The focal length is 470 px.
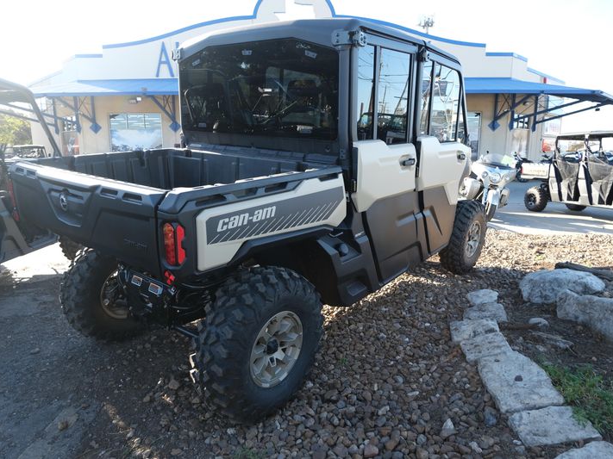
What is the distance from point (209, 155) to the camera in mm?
4083

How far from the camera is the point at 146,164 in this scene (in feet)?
14.3

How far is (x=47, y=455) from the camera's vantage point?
275 centimetres

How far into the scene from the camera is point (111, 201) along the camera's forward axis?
2635 millimetres

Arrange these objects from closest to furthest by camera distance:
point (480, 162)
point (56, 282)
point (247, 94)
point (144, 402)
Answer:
point (144, 402) < point (247, 94) < point (56, 282) < point (480, 162)

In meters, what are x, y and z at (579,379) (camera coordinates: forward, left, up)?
(3.08, -1.79, -0.98)

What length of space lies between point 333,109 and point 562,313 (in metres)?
2.71

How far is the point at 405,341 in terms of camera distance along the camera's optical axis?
12.9 feet

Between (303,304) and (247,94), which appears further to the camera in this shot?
(247,94)

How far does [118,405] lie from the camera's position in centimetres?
320

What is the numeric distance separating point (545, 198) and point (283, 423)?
10.3 metres

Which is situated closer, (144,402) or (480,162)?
(144,402)

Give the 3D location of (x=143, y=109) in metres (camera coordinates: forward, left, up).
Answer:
(15.86, 5.54, 4.07)

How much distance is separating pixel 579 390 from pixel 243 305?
7.14ft

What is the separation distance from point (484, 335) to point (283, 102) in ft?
7.89

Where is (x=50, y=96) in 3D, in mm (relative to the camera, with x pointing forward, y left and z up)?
(13726, 7541, 3936)

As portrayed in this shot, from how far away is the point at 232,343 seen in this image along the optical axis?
261 cm

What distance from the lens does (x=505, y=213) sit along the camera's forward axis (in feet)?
36.7

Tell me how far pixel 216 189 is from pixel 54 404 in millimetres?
2061

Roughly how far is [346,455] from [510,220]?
8569 mm

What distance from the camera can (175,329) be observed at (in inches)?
122

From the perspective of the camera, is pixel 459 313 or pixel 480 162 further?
pixel 480 162

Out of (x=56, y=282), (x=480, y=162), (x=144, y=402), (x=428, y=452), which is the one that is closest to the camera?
(x=428, y=452)
